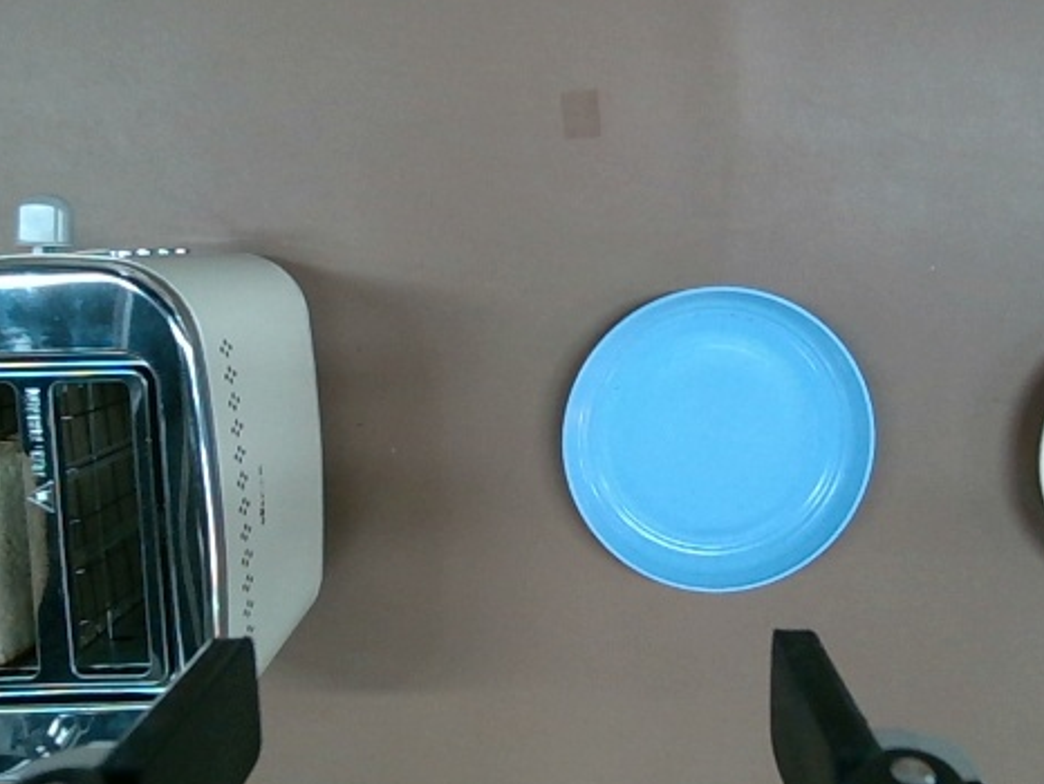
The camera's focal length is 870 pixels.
Carrying the blue plate @ (720,437) to the toaster means a horizontal move to the left in the frame.
the depth move for the toaster to reach the blue plate @ (720,437), relative to the camera, is farther
